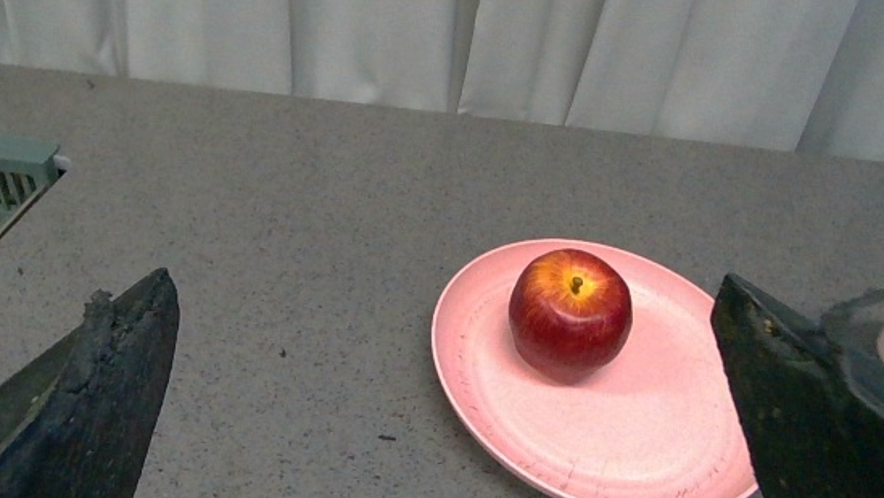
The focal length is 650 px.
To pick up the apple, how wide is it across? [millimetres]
77 millimeters
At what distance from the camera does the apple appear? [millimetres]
402 millimeters
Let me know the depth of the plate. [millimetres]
399 millimeters
